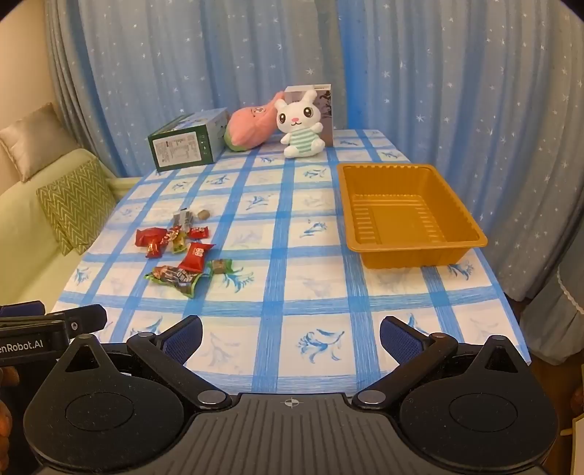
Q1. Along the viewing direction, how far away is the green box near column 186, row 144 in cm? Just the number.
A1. 73.3

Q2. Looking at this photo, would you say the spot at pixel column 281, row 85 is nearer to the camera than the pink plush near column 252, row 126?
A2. No.

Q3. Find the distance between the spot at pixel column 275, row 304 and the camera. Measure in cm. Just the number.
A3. 37.7

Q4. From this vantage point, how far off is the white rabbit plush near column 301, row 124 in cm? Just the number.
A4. 67.7

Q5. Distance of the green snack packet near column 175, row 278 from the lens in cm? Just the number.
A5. 40.6

